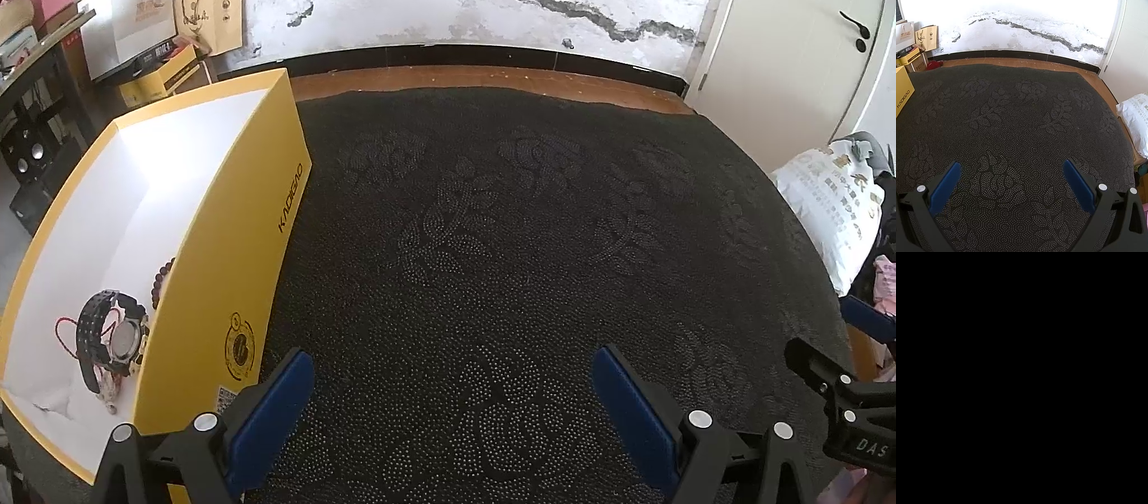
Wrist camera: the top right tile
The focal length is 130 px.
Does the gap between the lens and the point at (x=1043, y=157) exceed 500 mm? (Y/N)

N

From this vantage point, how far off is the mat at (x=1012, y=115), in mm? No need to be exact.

Roughly 282 mm.

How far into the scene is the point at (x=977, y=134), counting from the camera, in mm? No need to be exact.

242 mm or so.

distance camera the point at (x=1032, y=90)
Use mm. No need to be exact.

About 344 mm.

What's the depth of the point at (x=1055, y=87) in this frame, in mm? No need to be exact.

Roughly 368 mm.

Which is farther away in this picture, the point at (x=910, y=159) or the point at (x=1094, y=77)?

The farther one is the point at (x=1094, y=77).

